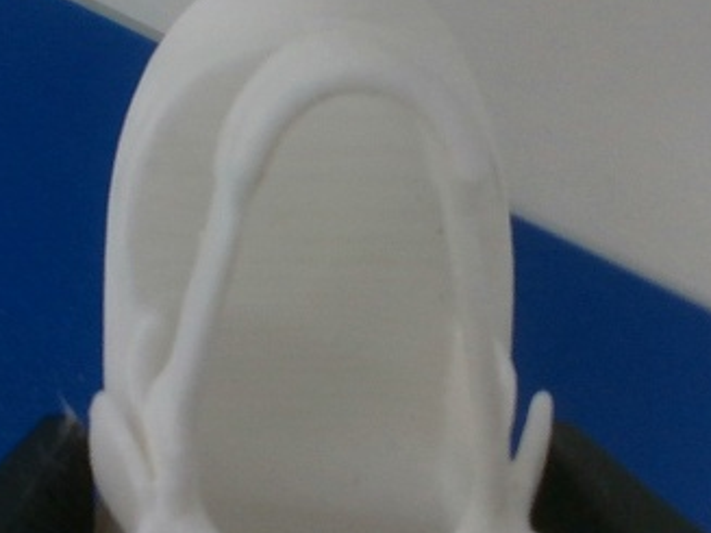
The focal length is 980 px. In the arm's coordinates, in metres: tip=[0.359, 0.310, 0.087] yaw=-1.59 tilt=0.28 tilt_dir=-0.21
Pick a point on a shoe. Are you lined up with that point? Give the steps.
Shoe: pixel (314, 303)
Where the gripper would land: (298, 488)
Gap right in the picture ≈ 0.003 m
Gap up in the picture ≈ 0.021 m
Picture right, in the arm's axes = (cos(yaw), sin(yaw)) = (cos(-1.59), sin(-1.59)) = (-0.019, -1.000)
Picture up, in the arm's axes = (-sin(yaw), cos(yaw)) = (1.000, -0.019)
Move = gap right × picture right + gap up × picture up = 0.003 × (-0.019, -1.000) + 0.021 × (1.000, -0.019) = (0.021, -0.003) m
Target = tip + move = (0.359, 0.310) + (0.021, -0.003) = (0.380, 0.307) m
Distance to move = √(0.021² + (-0.003)²) = 0.021 m
Lined up (within 0.02 m)? 0.021 ≥ 0.02, so no
